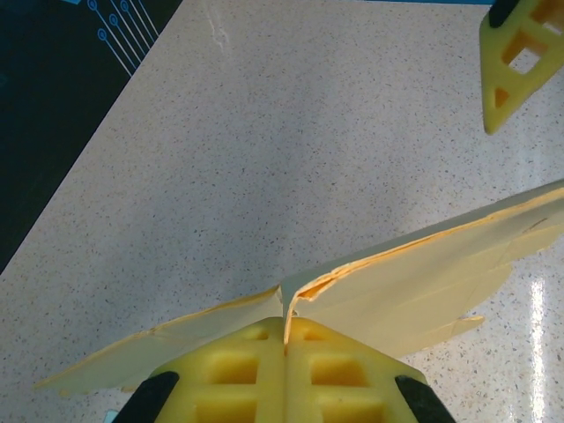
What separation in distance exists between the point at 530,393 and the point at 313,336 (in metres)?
0.356

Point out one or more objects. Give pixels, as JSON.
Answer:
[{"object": "paper", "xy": [423, 291]}]

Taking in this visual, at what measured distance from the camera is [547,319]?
1.124ft

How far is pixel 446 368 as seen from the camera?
1.108ft

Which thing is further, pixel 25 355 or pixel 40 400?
pixel 25 355

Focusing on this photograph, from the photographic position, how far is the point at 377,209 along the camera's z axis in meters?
0.428

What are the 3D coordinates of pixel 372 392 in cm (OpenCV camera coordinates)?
(1.6, 3.1, 5.9)

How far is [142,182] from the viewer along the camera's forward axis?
19.98 inches

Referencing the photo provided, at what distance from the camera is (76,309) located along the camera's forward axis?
1.417 ft

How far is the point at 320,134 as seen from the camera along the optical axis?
496 millimetres

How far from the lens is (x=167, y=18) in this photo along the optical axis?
0.683 metres

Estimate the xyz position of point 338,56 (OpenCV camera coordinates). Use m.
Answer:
(0.094, -0.254, 0.563)

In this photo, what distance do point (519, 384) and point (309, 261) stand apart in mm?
236

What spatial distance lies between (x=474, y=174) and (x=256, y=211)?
0.918 feet

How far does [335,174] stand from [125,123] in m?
0.364

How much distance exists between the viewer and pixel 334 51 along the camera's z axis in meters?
0.570

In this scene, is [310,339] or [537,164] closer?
[310,339]

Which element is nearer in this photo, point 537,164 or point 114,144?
point 537,164
